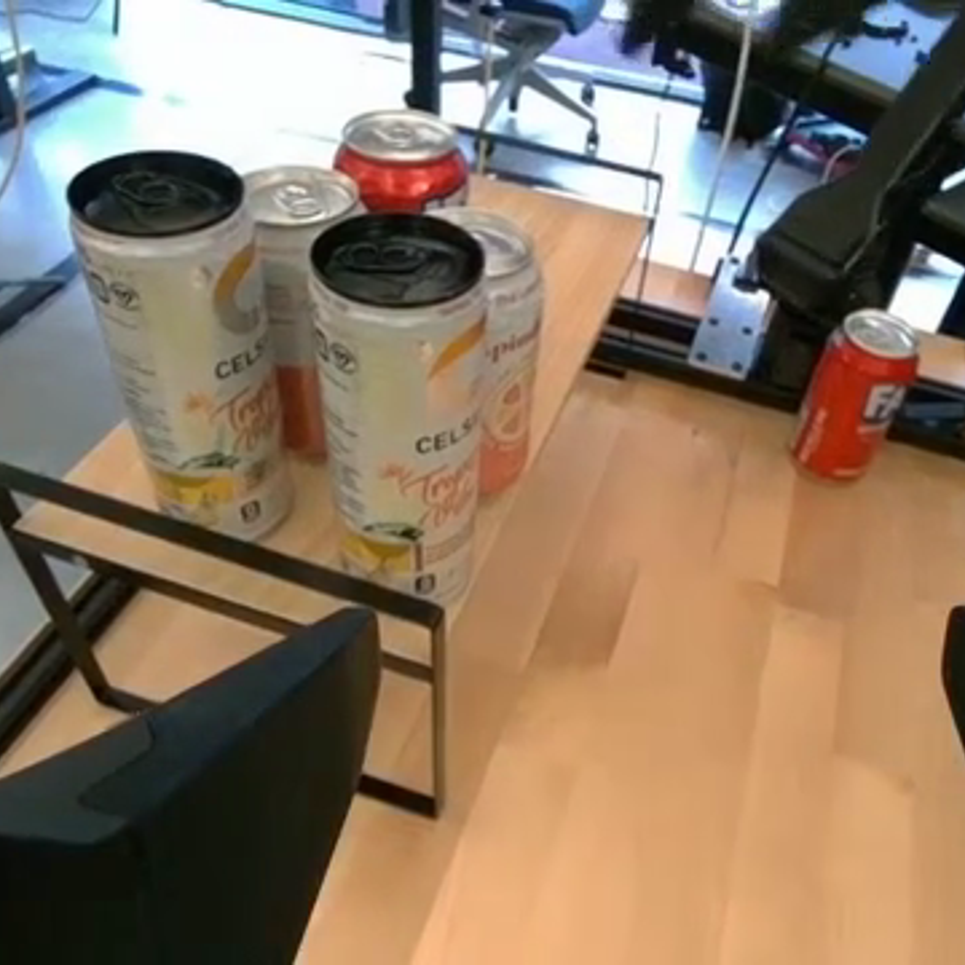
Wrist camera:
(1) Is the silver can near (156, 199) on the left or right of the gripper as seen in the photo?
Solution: Left
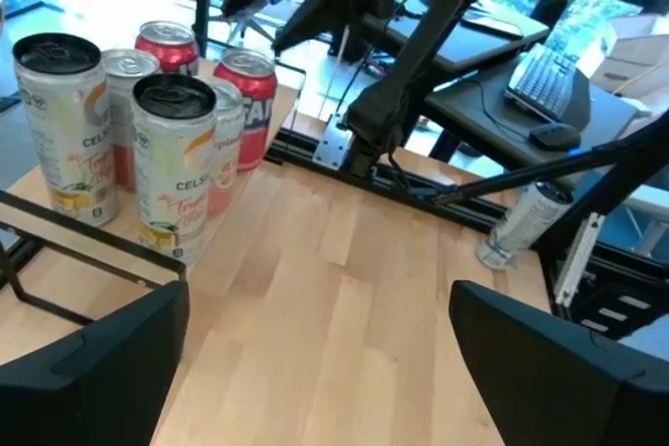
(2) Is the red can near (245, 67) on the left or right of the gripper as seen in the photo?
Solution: Left
